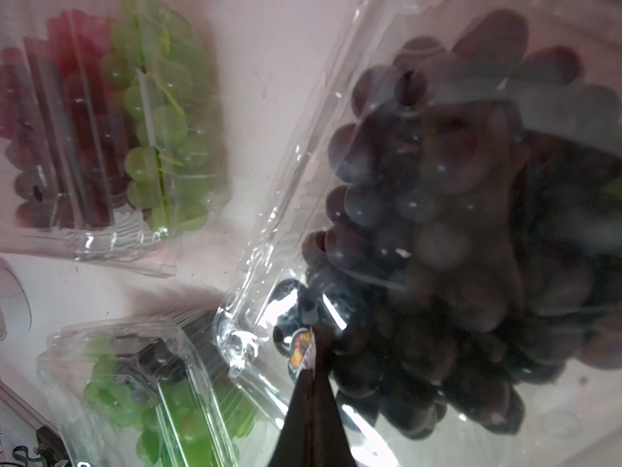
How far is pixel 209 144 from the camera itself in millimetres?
168

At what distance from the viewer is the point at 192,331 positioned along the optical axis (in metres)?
0.19

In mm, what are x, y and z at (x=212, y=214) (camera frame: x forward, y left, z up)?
(195, 73, 13)

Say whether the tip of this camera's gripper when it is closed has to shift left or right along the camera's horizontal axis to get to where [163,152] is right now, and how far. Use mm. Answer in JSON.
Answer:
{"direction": "left", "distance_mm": 84}

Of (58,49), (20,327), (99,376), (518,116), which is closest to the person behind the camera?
(518,116)

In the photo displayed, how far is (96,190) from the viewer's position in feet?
0.53

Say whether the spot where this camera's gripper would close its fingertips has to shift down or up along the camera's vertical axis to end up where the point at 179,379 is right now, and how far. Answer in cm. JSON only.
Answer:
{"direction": "down", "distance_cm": 4.6}

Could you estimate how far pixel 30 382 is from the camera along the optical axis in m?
0.44

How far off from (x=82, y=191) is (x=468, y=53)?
204 millimetres

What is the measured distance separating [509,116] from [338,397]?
0.10 metres

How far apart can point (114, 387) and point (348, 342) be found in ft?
0.73

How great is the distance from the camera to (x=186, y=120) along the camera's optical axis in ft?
0.50

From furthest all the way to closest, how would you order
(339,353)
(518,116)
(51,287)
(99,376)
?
(51,287) > (99,376) > (339,353) > (518,116)

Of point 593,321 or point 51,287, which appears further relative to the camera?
point 51,287

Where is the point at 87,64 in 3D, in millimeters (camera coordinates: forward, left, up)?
(153, 129, 91)

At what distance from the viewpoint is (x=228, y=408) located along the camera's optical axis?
0.607ft

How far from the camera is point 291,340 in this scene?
0.357 ft

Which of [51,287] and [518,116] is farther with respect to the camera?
[51,287]

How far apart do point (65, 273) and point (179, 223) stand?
0.26 meters

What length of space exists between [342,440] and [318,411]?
11 millimetres

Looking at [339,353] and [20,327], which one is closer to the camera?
[339,353]

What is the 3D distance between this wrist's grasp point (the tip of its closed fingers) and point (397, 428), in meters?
0.03

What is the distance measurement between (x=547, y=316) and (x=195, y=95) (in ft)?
0.62

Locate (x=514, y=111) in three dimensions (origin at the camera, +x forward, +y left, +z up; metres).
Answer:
(0.070, -0.055, 0.031)

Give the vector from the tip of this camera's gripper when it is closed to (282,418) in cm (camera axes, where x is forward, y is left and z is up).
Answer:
(3.1, 1.6, -3.3)

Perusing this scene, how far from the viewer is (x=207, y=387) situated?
176 millimetres

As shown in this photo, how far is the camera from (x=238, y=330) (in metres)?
0.13
